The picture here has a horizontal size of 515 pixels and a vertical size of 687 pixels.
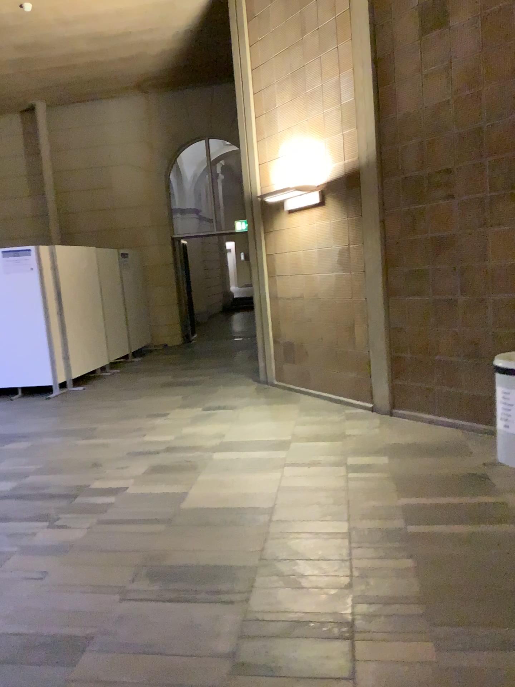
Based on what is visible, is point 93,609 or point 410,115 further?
point 410,115

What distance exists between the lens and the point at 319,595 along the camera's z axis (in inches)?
98.5

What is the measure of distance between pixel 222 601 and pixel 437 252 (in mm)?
3226

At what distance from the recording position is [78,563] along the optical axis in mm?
2924

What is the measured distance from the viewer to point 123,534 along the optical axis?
3217mm

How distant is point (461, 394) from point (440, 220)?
4.64 ft

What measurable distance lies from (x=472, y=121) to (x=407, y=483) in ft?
8.77

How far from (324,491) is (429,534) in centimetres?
81

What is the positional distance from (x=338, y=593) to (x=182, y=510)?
4.17 feet

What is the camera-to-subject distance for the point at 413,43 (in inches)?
178

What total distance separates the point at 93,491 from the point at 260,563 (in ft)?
5.14

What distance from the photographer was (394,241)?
4.91 metres

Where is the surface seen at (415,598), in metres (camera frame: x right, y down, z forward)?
(0.68, 1.12, 2.42)

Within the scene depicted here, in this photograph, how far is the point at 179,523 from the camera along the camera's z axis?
10.9 ft

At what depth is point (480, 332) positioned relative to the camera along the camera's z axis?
443cm

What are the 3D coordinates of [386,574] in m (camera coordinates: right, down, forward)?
(0.60, 1.10, 2.63)

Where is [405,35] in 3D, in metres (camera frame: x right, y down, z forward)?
(1.20, -2.42, 4.58)

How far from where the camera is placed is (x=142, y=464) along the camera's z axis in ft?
14.3

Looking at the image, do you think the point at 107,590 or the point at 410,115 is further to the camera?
the point at 410,115

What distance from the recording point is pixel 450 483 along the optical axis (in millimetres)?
3578
